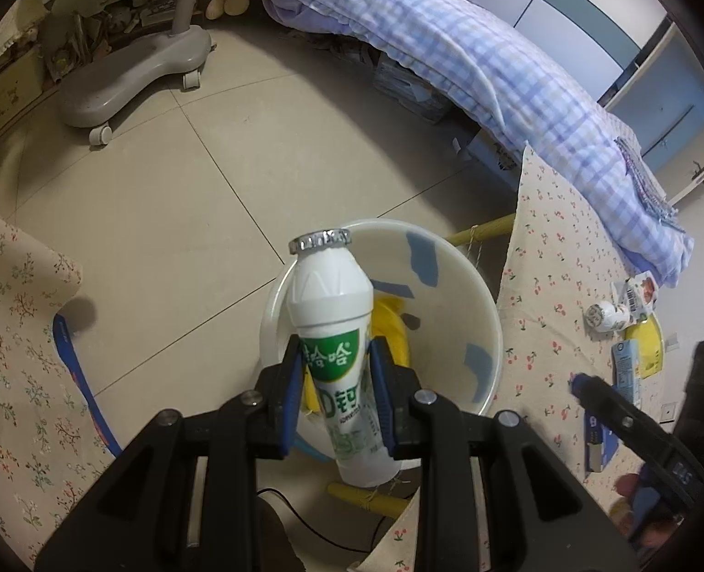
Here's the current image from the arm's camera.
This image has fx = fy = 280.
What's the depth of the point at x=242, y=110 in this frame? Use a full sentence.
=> From the lens, the point at x=242, y=110 is about 23.6 inches away.
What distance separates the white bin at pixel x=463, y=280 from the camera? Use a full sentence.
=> Along the camera's viewing axis, the white bin at pixel x=463, y=280 is 8.9 inches out.
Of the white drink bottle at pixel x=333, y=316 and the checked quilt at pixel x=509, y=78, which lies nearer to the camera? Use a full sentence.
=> Of the two, the white drink bottle at pixel x=333, y=316 and the checked quilt at pixel x=509, y=78, the one nearest the camera is the white drink bottle.
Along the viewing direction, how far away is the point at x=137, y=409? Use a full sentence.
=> The z-distance from the camera to the point at x=137, y=409 is 13.2 inches.
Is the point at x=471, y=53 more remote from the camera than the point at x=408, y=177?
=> Nope
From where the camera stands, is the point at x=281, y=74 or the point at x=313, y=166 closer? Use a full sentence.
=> Of the point at x=281, y=74 and the point at x=313, y=166, the one in front from the camera's view is the point at x=313, y=166.
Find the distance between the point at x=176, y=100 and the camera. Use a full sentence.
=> From the lens, the point at x=176, y=100 is about 21.7 inches away.
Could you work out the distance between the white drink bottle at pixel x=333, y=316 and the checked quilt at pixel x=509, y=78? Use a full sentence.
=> From the white drink bottle at pixel x=333, y=316 to the checked quilt at pixel x=509, y=78 it is 23.4 inches.
